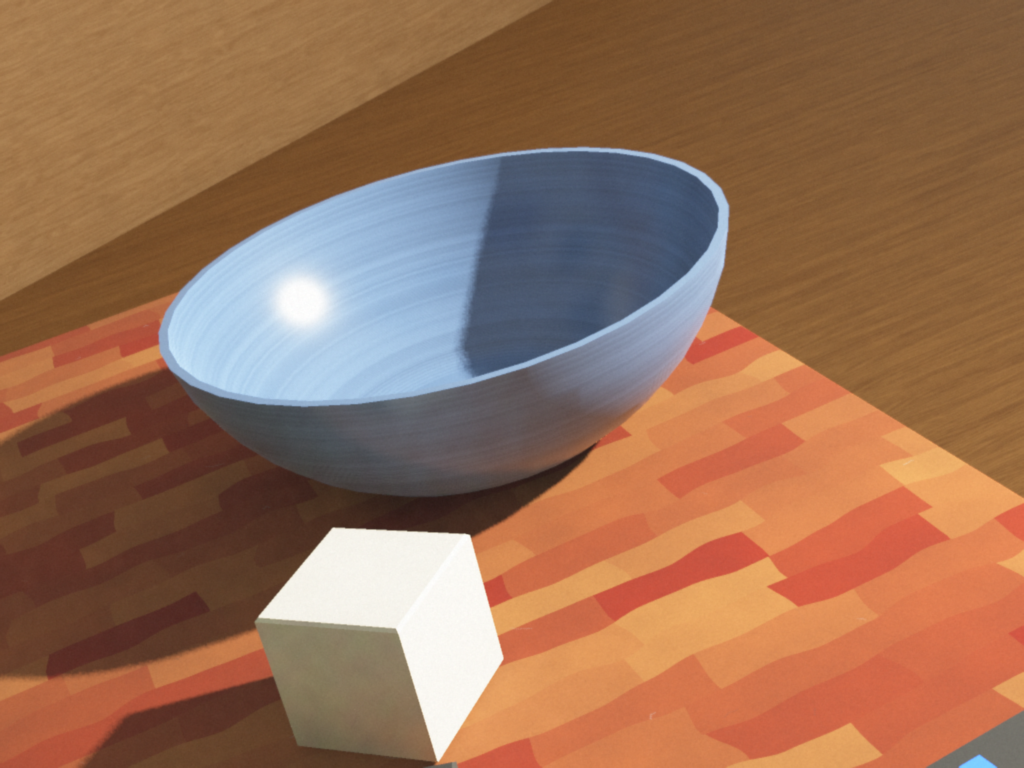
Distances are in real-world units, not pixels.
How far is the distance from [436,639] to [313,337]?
206mm

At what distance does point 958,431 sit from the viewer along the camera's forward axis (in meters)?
2.25

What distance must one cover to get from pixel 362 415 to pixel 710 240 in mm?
139

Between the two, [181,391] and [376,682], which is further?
[181,391]

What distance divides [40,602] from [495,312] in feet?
0.61

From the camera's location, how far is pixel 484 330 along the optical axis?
602mm

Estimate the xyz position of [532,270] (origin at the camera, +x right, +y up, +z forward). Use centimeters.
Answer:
(0.7, 4.1, 60.5)

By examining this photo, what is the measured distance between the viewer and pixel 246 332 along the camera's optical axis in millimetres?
574

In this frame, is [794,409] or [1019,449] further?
[1019,449]

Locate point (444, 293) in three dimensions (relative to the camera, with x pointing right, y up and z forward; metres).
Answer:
(-0.024, 0.033, 0.609)

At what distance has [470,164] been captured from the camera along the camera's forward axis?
609 mm

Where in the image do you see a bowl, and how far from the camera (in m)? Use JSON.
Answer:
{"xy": [454, 315], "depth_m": 0.606}

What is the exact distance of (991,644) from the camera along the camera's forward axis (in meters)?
0.40

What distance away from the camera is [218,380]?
54.6 centimetres

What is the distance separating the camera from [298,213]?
0.60m

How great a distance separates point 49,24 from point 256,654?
3.27 m

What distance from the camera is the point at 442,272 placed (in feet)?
2.01

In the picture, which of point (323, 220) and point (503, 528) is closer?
point (503, 528)
